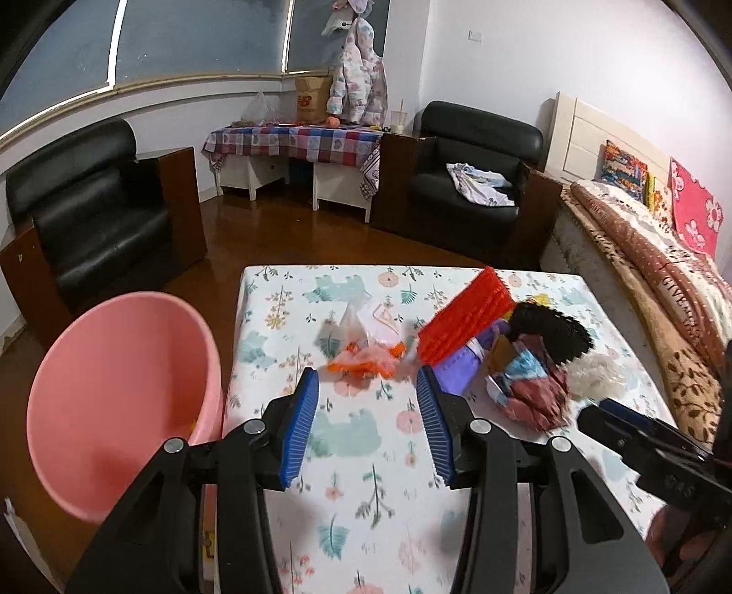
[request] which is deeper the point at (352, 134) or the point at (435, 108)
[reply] the point at (435, 108)
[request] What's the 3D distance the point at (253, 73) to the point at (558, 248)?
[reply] 7.8 feet
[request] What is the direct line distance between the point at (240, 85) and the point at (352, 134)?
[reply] 3.9 feet
